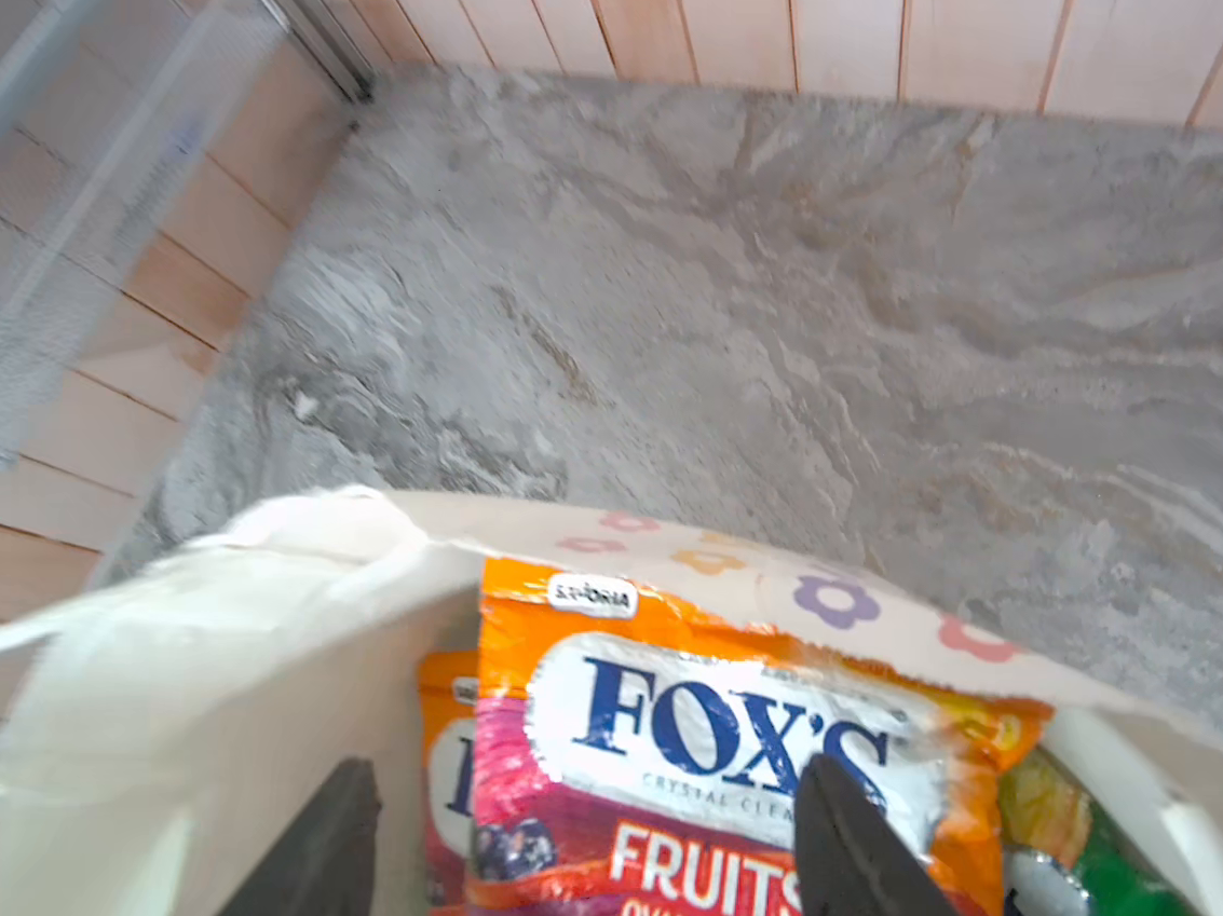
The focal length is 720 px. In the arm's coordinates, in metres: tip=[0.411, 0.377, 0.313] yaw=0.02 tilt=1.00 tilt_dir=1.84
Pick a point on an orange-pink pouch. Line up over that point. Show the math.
Orange-pink pouch: at (640, 882)
Where the gripper would land: (723, 803)
Error right in the image ≈ -0.020 m
Error up in the image ≈ -0.014 m
Image right, in the arm's axes = (cos(yaw), sin(yaw)) = (cos(0.02), sin(0.02)) = (1.000, 0.020)
Image up, in the arm's axes = (-sin(yaw), cos(yaw)) = (-0.020, 1.000)
Move = error right × image right + error up × image up = -0.020 × (1.000, 0.020) + (-0.014) × (-0.020, 1.000) = (-0.020, -0.014) m
Target = tip + move = (0.411, 0.377) + (-0.020, -0.014) = (0.391, 0.363) m
Distance to move = √((-0.020)² + (-0.014)²) = 0.024 m
Lined up before moving (within 0.02 m)? 0.024 ≥ 0.02, so no
